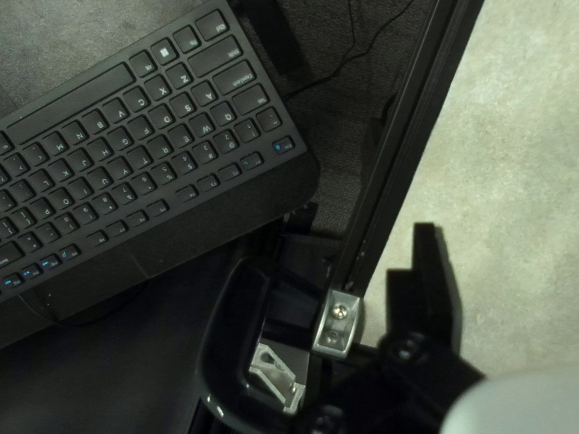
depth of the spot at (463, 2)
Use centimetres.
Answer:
24.9 centimetres.
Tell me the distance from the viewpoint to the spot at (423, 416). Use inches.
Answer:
3.8 inches.
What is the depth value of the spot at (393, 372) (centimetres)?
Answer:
10.0 centimetres.
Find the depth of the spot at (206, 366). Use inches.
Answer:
13.4 inches.
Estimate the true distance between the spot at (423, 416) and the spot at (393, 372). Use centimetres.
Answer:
0.9 centimetres.
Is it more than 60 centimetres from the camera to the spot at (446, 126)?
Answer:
No.
